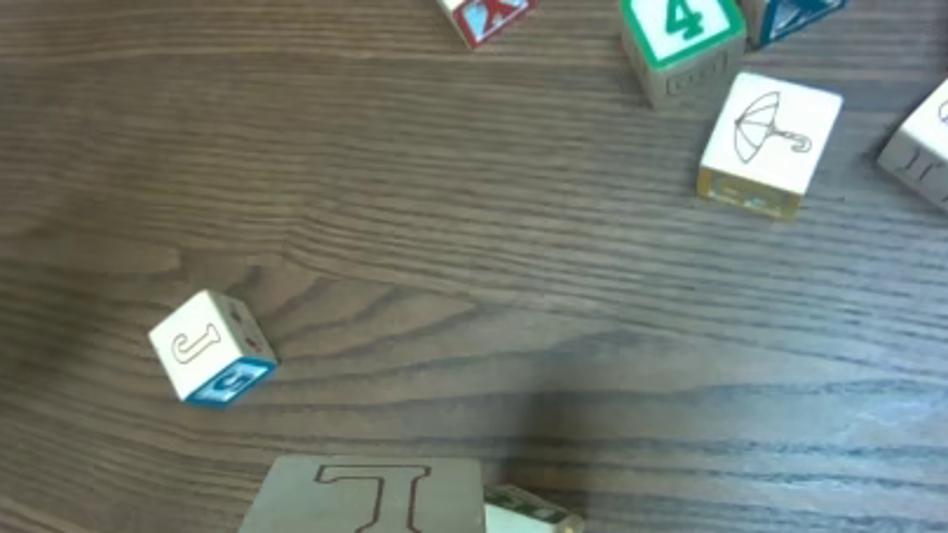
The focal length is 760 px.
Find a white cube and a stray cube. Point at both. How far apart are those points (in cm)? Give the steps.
White cube: pixel (777, 118), depth ≈ 21.6 cm
Stray cube: pixel (210, 341), depth ≈ 27.3 cm
Difference in the image plane ≈ 18.6 cm
Depth difference = 27.3 − 21.6 = 5.7 cm
Distance = √(difference in the image plane² + depth difference²) = √(18.6² + 5.7²) = 19.5 cm
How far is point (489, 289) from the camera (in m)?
0.27
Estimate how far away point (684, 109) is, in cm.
25.6
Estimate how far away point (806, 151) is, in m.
0.21
